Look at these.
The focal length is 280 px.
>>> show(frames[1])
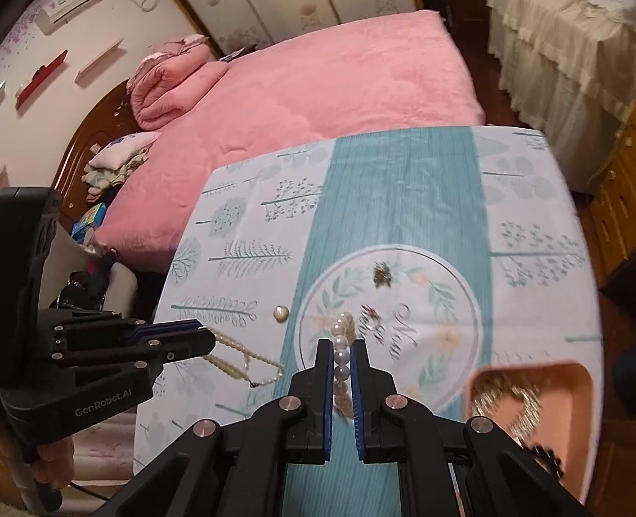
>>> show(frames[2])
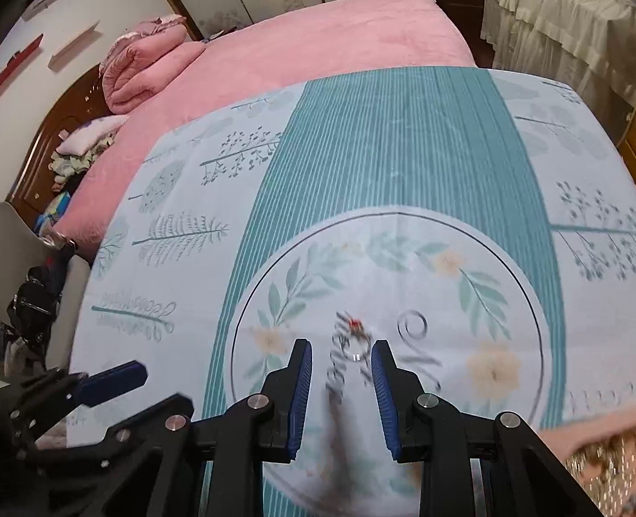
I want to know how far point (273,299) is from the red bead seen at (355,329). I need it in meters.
0.06 metres.
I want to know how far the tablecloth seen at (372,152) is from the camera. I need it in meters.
0.22 metres.
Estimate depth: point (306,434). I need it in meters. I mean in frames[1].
0.07 metres.
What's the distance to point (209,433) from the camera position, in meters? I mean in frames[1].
0.06 metres.
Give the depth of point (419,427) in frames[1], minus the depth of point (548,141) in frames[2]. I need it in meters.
-0.11 metres.
